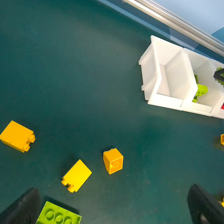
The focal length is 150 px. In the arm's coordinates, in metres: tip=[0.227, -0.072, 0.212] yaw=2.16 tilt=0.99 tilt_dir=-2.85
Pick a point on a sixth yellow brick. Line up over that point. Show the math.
Sixth yellow brick: pixel (16, 136)
Where the gripper would land: (71, 180)
Error right in the image ≈ -0.091 m
Error up in the image ≈ 0.060 m
Image right, in the arm's axes = (cos(yaw), sin(yaw)) = (cos(2.16), sin(2.16)) = (-0.556, 0.831)
Image up, in the arm's axes = (-sin(yaw), cos(yaw)) = (-0.831, -0.556)
Move = error right · image right + error up · image up = -0.091 · (-0.556, 0.831) + 0.060 · (-0.831, -0.556) = (0.001, -0.109) m
New position = tip + move = (0.227, -0.072) + (0.001, -0.109) = (0.228, -0.181) m
Distance to move = √(0.001² + (-0.109)²) = 0.109 m
Lined up before moving (within 0.02 m)? 0.109 ≥ 0.02, so no
